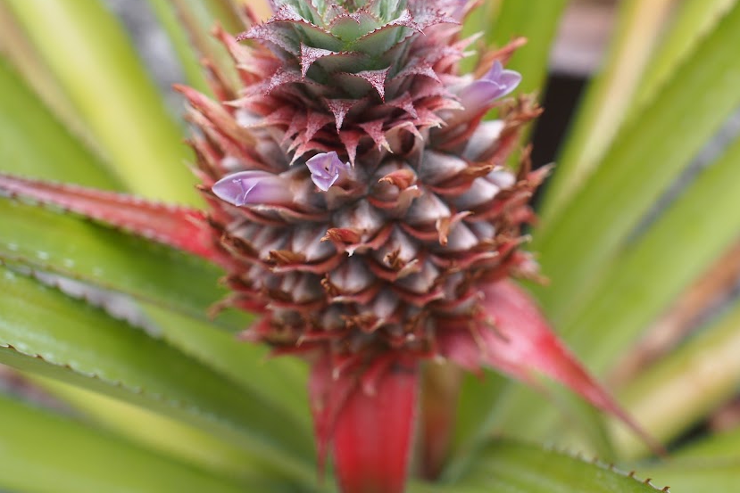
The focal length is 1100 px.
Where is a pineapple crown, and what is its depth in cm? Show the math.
Position in the image: (353, 13)
Endpoints: (250, 28), (466, 13)
Size in pixels = √((466 − 250)² + (28 − 13)²) = 217 px
Actual size ≈ 4.6 cm
Distance from the camera = focal length × actual size ÷ size in pixels = 1100 × 4.6 ÷ 217 = 23.3 cm
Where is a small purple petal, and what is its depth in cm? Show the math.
Position in the image: (252, 188)
Endpoints: (212, 187), (289, 189)
Size in pixels = √((289 − 212)² + (189 − 187)²) = 77 px
Actual size ≈ 1.6 cm
Distance from the camera = focal length × actual size ÷ size in pixels = 1100 × 1.6 ÷ 77 = 22.9 cm
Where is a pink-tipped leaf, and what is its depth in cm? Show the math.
Position in the image: (528, 349)
Endpoints: (457, 330), (663, 448)
Size in pixels = √((663 − 457)² + (448 − 330)²) = 237 px
Actual size ≈ 5.6 cm
Distance from the camera = focal length × actual size ÷ size in pixels = 1100 × 5.6 ÷ 237 = 26.0 cm
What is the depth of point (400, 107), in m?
0.232
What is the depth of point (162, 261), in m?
0.273
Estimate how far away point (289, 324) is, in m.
0.254
